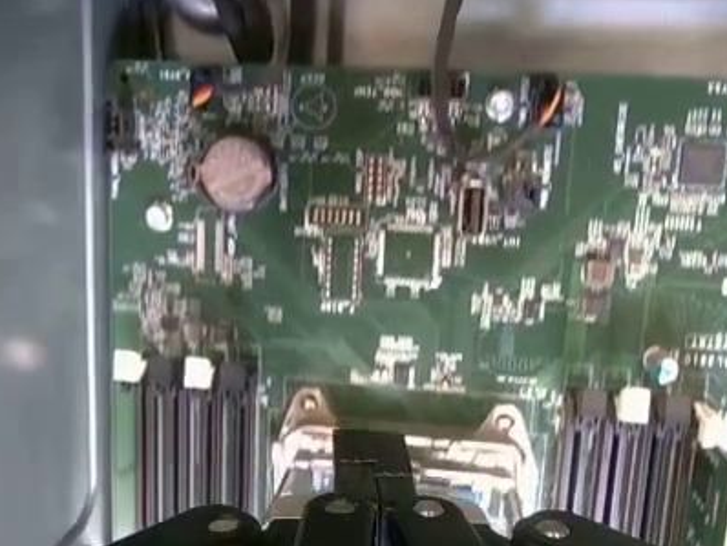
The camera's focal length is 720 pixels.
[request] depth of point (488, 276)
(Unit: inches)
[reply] 7.9
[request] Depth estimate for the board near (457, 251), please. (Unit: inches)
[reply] 7.8
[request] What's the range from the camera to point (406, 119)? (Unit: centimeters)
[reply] 19.3
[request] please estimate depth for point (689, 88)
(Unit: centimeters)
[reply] 18.5
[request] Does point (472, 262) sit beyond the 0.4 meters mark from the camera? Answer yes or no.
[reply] no
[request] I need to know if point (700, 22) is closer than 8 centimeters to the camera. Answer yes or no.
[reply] no
